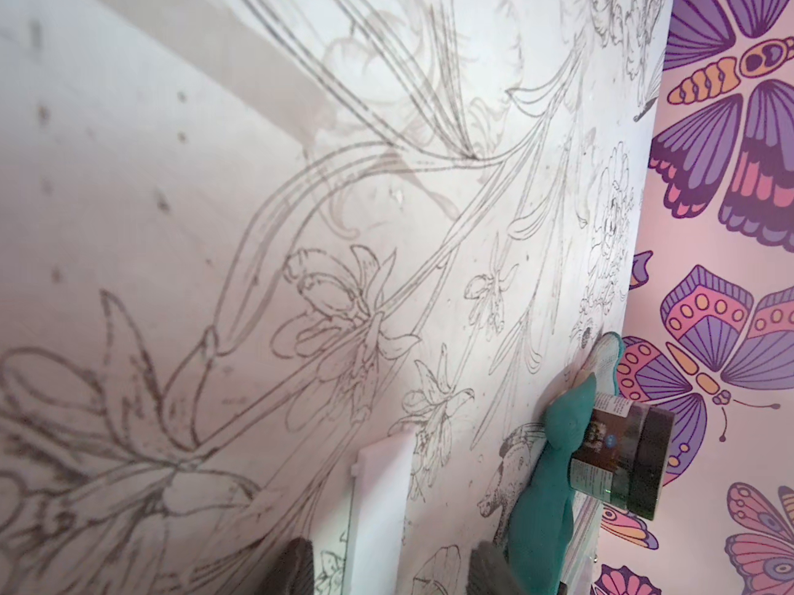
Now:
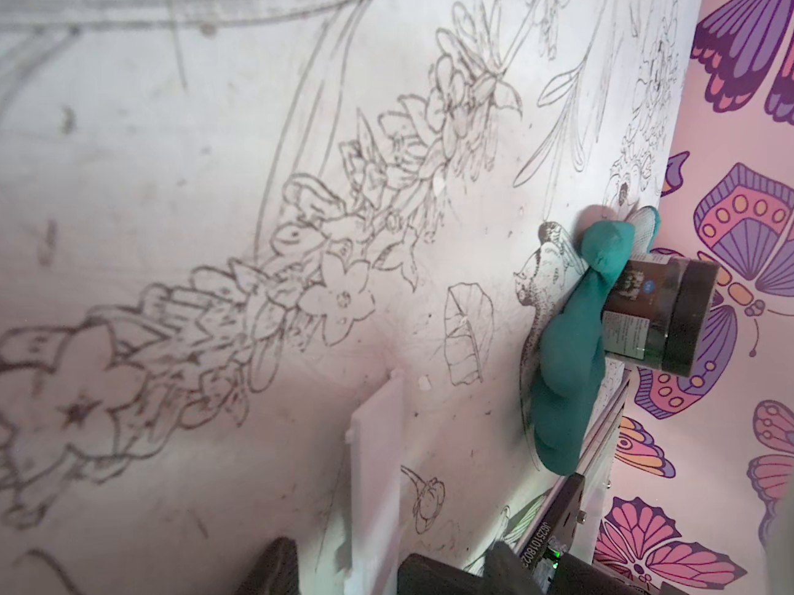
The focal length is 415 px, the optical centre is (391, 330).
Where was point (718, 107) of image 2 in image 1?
[676, 213]
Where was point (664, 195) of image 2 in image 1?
[632, 290]
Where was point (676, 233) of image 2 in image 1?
[644, 324]
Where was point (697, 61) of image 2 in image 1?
[655, 171]
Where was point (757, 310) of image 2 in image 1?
[724, 399]
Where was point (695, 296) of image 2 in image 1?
[655, 447]
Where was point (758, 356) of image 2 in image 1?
[727, 441]
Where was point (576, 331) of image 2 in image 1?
[543, 503]
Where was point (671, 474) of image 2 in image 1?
[655, 546]
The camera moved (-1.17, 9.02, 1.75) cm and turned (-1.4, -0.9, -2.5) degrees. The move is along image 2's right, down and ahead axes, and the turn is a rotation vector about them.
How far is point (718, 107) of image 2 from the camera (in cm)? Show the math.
Match in image 1: (676, 213)
Lens distortion: small, but non-square pixels can throw off triangulation
Estimated depth ≈ 38.9 cm
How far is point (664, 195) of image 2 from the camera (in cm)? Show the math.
Match in image 1: (632, 290)
Lens distortion: small, but non-square pixels can throw off triangulation
Estimated depth ≈ 43.3 cm
